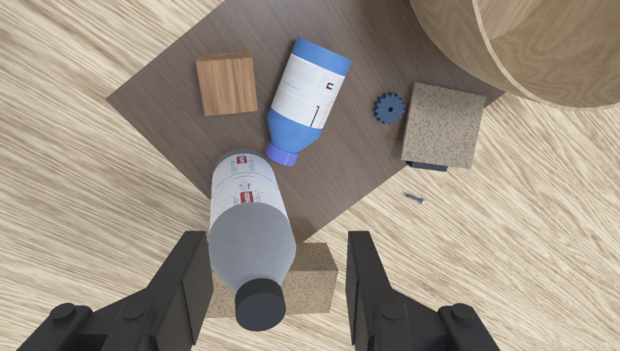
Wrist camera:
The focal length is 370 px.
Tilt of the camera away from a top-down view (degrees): 27
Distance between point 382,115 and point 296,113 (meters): 0.109
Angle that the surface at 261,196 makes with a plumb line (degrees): 0
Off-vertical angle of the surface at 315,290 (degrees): 90
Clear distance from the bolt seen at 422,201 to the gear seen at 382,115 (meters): 0.092
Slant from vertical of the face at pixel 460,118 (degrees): 75
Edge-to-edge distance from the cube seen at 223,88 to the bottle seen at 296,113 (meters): 0.013
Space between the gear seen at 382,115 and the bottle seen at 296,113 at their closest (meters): 0.054
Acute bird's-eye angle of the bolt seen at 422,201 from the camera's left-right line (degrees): 27
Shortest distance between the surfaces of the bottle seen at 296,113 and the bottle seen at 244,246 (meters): 0.009
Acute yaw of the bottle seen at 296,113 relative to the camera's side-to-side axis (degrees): 67
